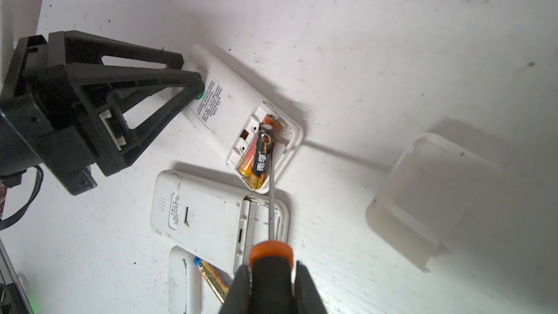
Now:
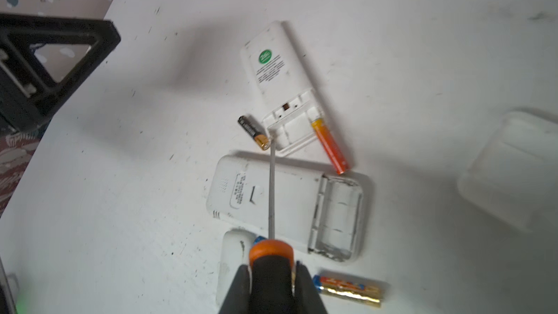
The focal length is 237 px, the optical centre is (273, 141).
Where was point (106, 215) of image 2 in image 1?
[79, 223]
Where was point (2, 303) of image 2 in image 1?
[18, 298]
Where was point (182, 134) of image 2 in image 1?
hidden
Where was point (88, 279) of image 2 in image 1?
[75, 282]
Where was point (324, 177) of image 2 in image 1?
[246, 199]
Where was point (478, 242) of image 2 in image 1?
[387, 269]
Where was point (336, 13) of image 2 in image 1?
out of view
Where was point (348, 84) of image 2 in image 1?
[272, 86]
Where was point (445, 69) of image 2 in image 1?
[367, 69]
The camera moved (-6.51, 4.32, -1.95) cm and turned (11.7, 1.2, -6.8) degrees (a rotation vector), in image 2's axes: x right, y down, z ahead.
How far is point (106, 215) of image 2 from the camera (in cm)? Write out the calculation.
Match in image 1: (79, 223)
Lens distortion: small
Corrected for the turn = (79, 223) rotated by (-11.7, -1.2, 6.8) degrees = (40, 257)
Disparity in x = 40 - 106 = -66 px
Pixels from centre = 40 - 273 = -233 px
Depth = (focal length * move right - pixels from centre * move ahead) / disparity = (237 * (-6.51) - (-233) * (-1.95)) / (-66) = (-1542.87 - 454.35) / (-66) = -1997.22 / (-66) = 30.3 cm
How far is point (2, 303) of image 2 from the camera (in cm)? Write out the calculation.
Match in image 1: (18, 298)
Lens distortion: small, but non-square pixels can throw off triangulation
Estimated depth ~ 36.3 cm
